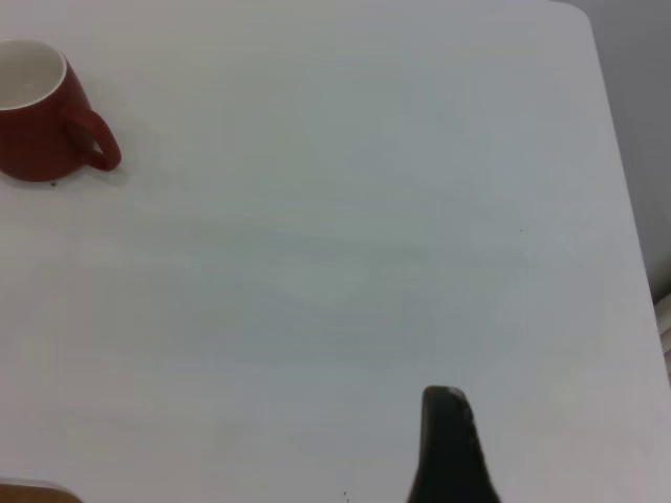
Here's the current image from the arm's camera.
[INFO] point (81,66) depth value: 62.4 centimetres
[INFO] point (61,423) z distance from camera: 45.1 centimetres
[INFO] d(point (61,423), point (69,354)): 5.2 centimetres
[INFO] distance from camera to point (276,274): 52.3 centimetres
